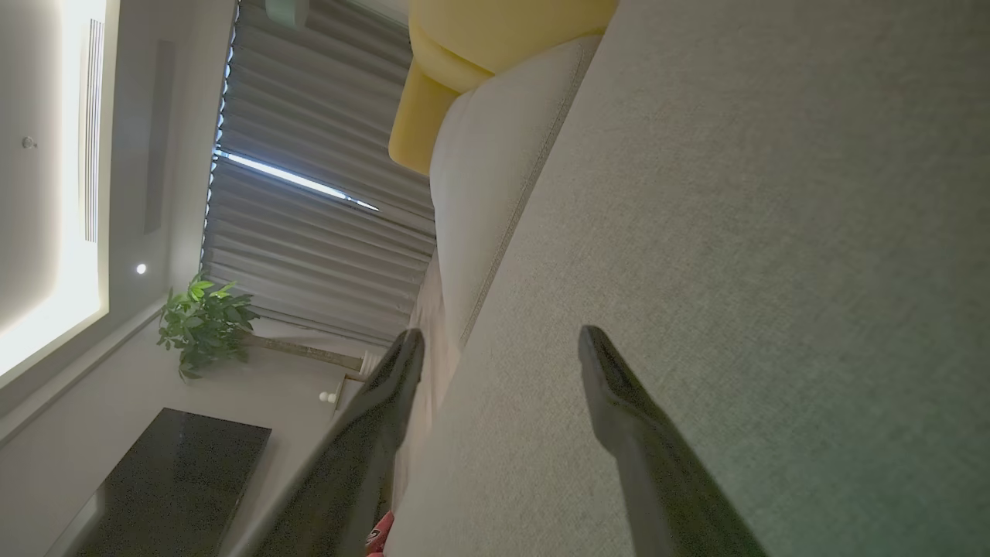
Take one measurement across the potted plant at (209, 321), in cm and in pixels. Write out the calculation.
Real size: about 71.8 cm
Opposite edges: (159, 340), (248, 307)
Size in pixels = sqrt((248 - 159)^2 + (340 - 307)^2) = 95 px
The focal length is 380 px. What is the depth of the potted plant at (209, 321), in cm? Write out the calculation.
Distance from the camera = focal length * real size / size in pixels = 380 * 71.8 / 95 = 287.2 cm
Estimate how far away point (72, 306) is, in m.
2.507
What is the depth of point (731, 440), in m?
0.130
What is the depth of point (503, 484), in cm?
25.5
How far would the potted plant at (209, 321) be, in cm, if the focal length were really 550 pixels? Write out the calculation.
Distance from the camera = focal length * real size / size in pixels = 550 * 71.8 / 95 = 415.7 cm
